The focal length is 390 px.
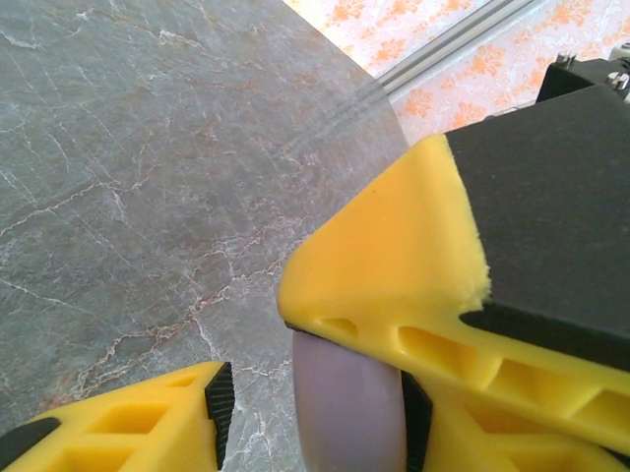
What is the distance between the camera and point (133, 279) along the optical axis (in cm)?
15.1

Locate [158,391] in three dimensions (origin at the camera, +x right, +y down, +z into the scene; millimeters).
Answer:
(-28, 28, 71)

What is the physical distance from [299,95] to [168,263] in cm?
23.9

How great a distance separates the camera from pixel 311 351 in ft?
0.222

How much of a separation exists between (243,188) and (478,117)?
536 millimetres

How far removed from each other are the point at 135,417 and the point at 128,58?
0.190 m

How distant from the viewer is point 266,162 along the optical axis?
26.2 cm

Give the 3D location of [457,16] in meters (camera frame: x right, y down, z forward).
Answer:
(0.232, -0.349, 0.606)

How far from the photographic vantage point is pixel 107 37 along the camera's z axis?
191mm

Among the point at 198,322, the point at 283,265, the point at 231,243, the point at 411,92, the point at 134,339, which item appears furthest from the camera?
the point at 411,92

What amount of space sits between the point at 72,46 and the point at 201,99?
7.4 centimetres

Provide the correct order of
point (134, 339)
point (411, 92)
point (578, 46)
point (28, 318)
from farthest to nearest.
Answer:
1. point (411, 92)
2. point (578, 46)
3. point (134, 339)
4. point (28, 318)

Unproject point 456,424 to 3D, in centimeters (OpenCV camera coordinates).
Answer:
(2.5, 3.2, 6.5)

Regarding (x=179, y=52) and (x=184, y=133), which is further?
(x=179, y=52)

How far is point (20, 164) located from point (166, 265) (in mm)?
63

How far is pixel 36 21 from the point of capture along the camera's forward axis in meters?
0.163

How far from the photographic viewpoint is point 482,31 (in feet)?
2.001

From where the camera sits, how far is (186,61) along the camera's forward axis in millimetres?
236

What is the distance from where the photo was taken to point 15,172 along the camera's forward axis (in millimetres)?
132

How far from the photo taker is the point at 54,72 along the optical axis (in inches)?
6.28

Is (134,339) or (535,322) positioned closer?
(535,322)

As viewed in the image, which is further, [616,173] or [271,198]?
[271,198]

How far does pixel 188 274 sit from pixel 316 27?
470 millimetres
